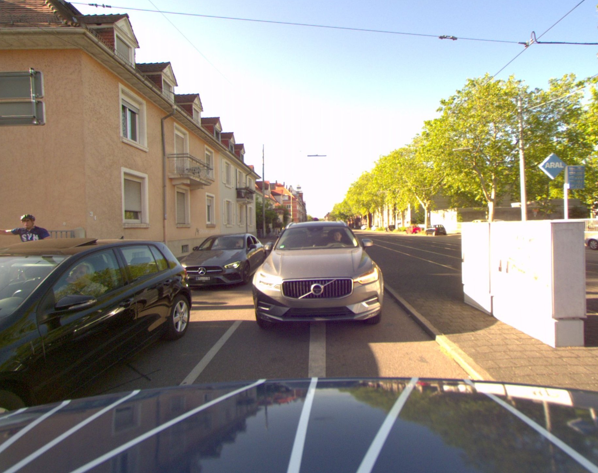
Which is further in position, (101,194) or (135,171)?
(135,171)

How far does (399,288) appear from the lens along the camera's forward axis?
23.5 feet

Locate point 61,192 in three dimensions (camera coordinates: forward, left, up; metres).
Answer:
(9.64, 7.35, 1.37)

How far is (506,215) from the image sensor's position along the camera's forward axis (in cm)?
4172

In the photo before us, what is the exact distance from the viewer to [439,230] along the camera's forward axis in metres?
38.2

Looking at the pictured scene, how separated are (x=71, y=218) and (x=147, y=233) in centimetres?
346

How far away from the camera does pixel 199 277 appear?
7.54 metres

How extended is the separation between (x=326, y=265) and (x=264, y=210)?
35.0 meters

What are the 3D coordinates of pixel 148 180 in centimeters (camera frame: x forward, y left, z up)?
(1309, 640, 241)

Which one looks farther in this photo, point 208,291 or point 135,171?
point 135,171

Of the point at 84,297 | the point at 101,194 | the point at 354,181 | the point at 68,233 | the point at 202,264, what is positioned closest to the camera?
the point at 84,297

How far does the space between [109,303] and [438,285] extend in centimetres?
677

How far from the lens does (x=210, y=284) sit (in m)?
7.44

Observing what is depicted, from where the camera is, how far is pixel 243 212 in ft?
96.6

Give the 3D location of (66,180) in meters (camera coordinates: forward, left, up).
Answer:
(9.61, 7.18, 1.74)

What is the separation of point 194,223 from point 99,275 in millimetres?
15051

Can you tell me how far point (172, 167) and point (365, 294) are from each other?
13497 millimetres

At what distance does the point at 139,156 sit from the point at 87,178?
303 centimetres

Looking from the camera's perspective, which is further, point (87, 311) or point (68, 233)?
point (68, 233)

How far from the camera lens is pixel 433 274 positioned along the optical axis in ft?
28.5

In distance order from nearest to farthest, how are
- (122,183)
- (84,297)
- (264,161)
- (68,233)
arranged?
1. (84,297)
2. (68,233)
3. (122,183)
4. (264,161)

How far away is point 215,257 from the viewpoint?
838 centimetres

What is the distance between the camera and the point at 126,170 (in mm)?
11683
